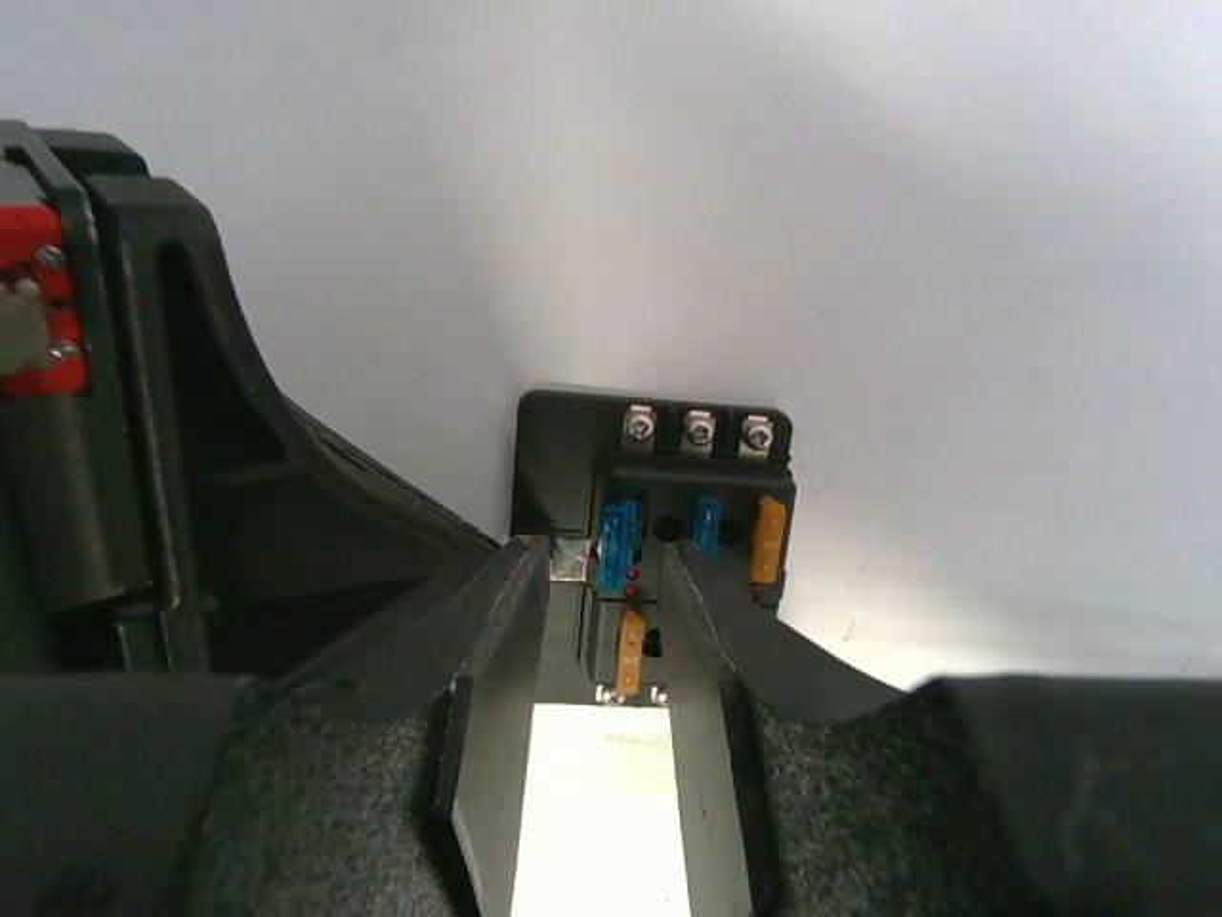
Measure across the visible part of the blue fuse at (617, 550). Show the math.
Physical size ≈ 2.3 cm
Edge pixels: (614, 590), (622, 502)
Size in pixels = sqrt((622 - 614)^2 + (590 - 502)^2) = 88 px
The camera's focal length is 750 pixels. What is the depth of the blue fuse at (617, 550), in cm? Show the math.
Distance from the camera = focal length * physical size / size in pixels = 750 * 2.3 / 88 = 19.6 cm
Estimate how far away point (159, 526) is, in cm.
9.3
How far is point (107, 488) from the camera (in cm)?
8.8
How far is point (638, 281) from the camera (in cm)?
18.6
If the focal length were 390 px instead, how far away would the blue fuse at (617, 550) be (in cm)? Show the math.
Distance from the camera = focal length * physical size / size in pixels = 390 * 2.3 / 88 = 10.2 cm
